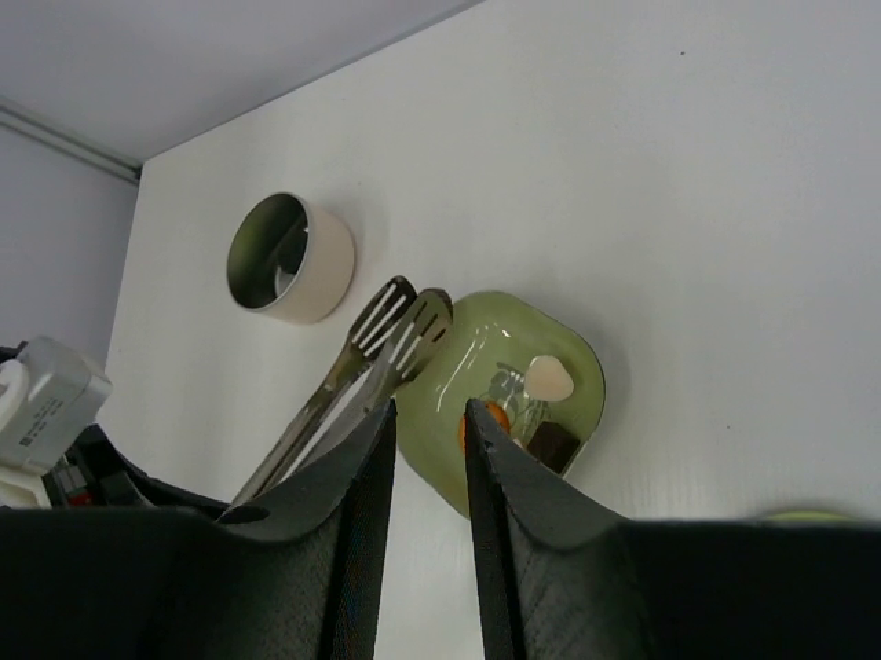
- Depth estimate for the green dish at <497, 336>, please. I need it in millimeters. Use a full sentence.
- The green dish at <497, 336> appears at a camera distance of 404 mm.
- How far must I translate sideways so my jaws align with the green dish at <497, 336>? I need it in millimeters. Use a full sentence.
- To be in line with the green dish at <497, 336>, the fingertips should slide 47 mm right.
